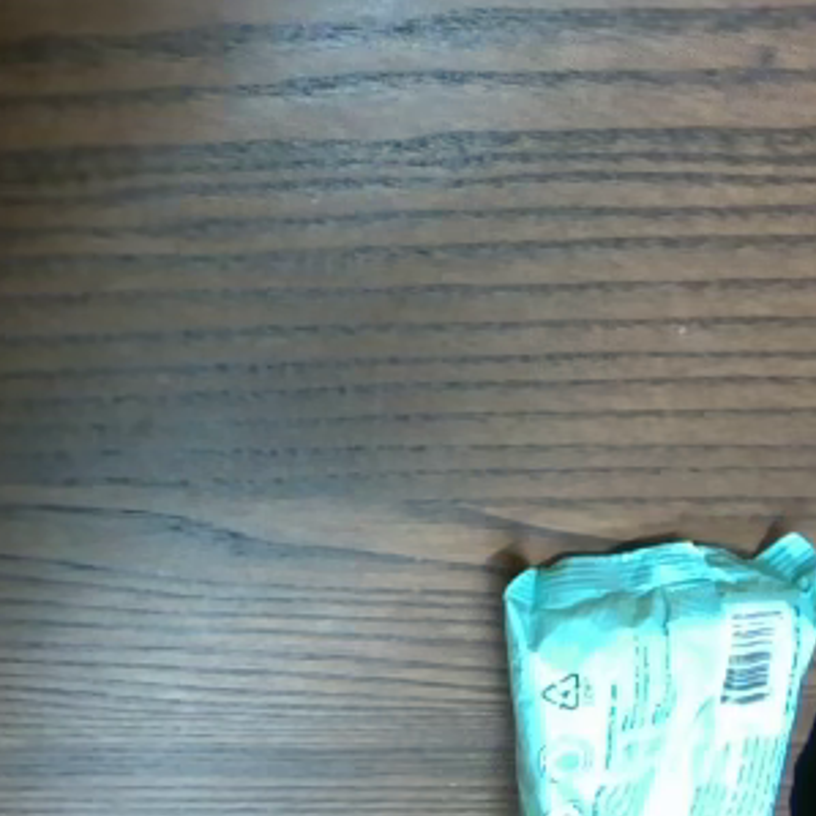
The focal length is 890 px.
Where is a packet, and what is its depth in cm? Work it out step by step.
Position in the image: (659, 721)
Endpoints: (514, 737), (792, 721)
Size in the image = sqrt((792 - 514)^2 + (737 - 721)^2) = 278 px
Real size ≈ 6.9 cm
Depth = focal length * real size / size in the image = 890 * 6.9 / 278 = 22.1 cm
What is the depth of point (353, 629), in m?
0.21
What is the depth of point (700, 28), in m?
0.16
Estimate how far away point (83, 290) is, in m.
0.17
